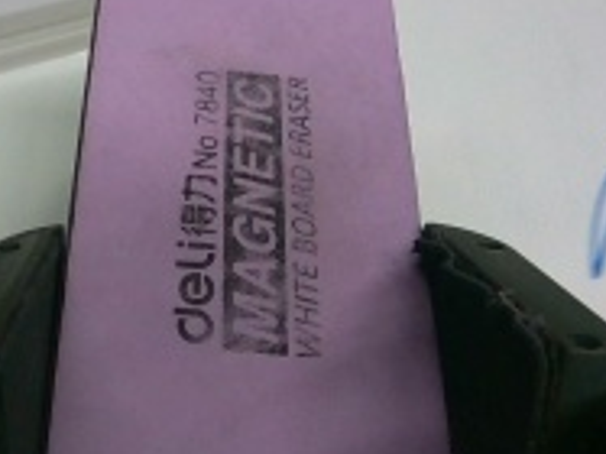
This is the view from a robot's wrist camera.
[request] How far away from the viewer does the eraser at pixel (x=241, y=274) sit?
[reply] 84 millimeters from the camera.
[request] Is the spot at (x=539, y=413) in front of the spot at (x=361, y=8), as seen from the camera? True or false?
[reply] true
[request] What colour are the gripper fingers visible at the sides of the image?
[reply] Black
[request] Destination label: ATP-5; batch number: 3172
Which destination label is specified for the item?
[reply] ATP-5
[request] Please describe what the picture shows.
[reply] A purple Deli magnetic whiteboard eraser with dark printed text is positioned between two black gripper fingers against a whitish background.
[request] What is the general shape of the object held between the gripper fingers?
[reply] A rectangular block
